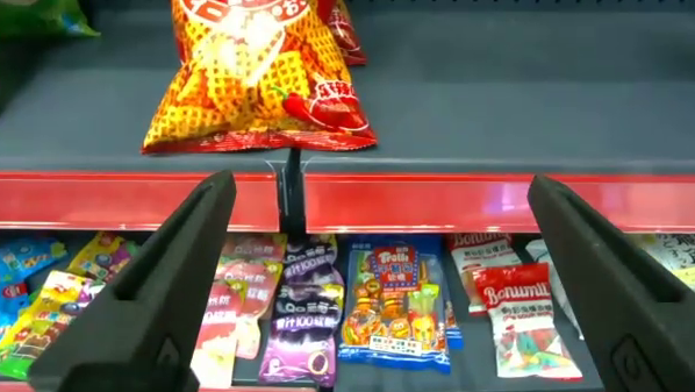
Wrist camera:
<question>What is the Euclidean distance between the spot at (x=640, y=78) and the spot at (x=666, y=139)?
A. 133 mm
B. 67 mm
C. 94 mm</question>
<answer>C</answer>
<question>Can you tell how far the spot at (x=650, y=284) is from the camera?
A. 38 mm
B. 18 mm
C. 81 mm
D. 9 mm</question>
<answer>C</answer>
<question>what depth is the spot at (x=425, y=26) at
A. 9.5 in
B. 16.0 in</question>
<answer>B</answer>
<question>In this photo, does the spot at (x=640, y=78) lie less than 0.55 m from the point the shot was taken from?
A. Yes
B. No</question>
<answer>A</answer>
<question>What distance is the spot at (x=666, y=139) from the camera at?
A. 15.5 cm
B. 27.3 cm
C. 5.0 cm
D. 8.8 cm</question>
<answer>B</answer>
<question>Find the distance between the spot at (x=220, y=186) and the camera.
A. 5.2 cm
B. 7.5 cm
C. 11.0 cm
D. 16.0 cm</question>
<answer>C</answer>
